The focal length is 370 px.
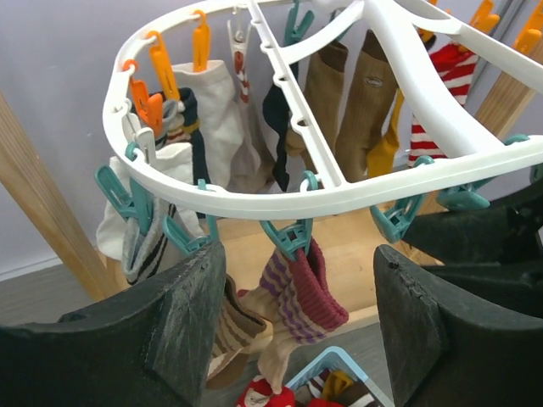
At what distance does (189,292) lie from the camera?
10.5cm

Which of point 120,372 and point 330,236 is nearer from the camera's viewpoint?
point 120,372

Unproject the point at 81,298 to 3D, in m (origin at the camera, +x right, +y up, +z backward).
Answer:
(-0.302, -0.153, -0.609)

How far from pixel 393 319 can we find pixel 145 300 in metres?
0.074

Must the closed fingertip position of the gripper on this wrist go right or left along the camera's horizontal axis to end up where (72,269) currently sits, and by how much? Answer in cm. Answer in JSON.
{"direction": "left", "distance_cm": 22.8}

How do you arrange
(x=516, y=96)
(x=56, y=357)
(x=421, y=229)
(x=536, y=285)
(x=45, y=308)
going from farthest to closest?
(x=45, y=308) > (x=516, y=96) > (x=421, y=229) > (x=536, y=285) > (x=56, y=357)

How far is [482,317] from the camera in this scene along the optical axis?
69 millimetres

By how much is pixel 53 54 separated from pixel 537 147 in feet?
1.596

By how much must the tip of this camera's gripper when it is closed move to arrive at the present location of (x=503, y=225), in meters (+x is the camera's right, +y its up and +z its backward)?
(0.136, 0.005, -0.070)

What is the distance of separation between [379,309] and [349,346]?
49.9 centimetres

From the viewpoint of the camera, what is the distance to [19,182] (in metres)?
0.312

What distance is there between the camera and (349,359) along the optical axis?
0.492m

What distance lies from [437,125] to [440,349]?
0.527 ft

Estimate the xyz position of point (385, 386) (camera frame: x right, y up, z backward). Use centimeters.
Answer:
(17.7, -28.4, -55.0)

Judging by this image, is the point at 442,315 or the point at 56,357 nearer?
the point at 56,357

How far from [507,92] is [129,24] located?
451mm

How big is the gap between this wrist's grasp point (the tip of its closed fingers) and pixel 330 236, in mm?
570

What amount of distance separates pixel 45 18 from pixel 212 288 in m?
0.420

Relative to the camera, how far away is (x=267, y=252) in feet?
2.217

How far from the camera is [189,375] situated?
10.6 cm

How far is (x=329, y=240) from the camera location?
701 millimetres

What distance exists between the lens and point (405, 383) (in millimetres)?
99

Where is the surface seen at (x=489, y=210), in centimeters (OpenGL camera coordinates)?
(13.9, -0.5, -22.1)

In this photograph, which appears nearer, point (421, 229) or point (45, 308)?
point (421, 229)

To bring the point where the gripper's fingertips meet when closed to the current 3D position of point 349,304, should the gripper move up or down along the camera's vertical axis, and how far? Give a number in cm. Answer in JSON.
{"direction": "down", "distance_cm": 15.6}

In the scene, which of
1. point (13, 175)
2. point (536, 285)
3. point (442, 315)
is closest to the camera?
point (442, 315)

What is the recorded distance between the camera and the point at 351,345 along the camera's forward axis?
585 mm
